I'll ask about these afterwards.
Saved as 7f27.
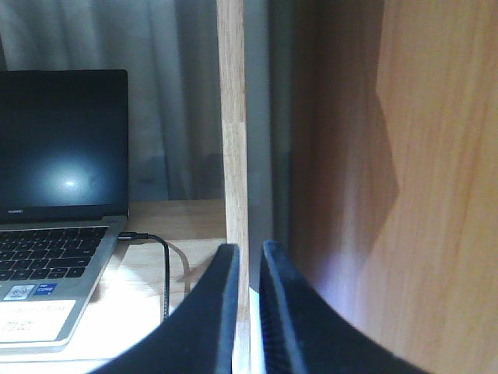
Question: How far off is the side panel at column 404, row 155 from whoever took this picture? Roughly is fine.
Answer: 14 in

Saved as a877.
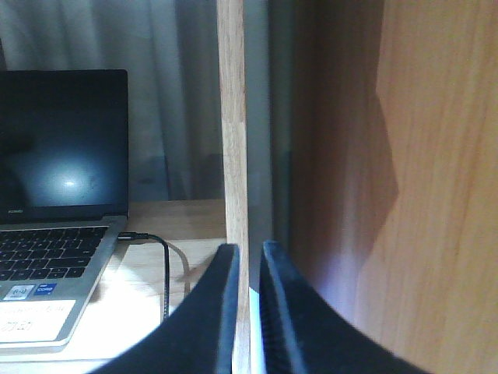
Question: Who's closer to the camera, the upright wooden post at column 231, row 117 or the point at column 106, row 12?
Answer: the upright wooden post at column 231, row 117

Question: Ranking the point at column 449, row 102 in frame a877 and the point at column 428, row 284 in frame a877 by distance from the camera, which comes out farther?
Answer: the point at column 428, row 284 in frame a877

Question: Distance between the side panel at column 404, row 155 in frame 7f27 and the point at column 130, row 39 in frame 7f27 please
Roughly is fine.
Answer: 19 in

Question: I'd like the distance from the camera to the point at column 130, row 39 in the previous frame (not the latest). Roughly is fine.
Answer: 24 in

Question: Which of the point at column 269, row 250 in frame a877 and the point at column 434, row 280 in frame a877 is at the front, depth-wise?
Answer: the point at column 269, row 250 in frame a877

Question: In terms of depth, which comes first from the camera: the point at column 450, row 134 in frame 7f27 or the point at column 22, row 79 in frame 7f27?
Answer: the point at column 450, row 134 in frame 7f27

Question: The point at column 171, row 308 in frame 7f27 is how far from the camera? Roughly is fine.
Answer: 15 in

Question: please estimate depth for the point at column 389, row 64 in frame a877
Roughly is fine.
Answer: 15 in

